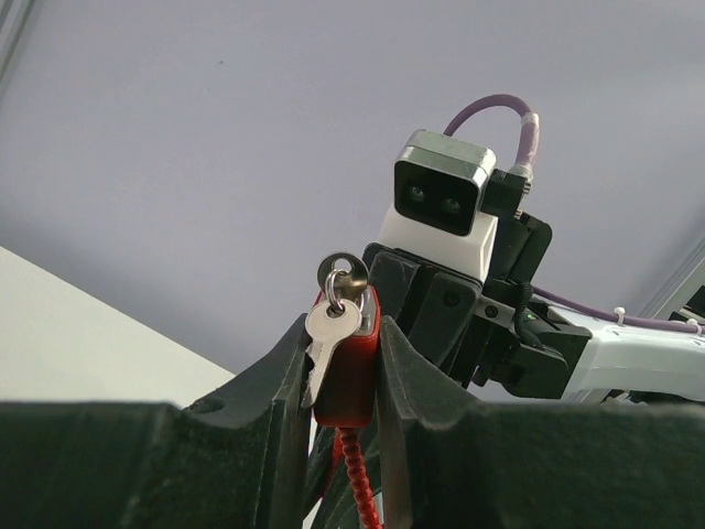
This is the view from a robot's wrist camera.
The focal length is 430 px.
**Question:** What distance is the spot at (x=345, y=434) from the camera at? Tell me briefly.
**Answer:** 0.13 m.

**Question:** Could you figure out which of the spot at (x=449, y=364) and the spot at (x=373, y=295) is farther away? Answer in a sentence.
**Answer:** It's the spot at (x=449, y=364).

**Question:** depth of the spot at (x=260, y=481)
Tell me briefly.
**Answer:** Roughly 0.06 m.

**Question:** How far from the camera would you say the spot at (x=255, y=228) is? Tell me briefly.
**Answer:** Roughly 0.65 m from the viewpoint.

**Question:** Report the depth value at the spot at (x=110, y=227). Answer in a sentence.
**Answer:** It's roughly 0.64 m from the lens.

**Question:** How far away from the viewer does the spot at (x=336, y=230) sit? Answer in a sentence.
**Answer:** The depth is 0.65 m.

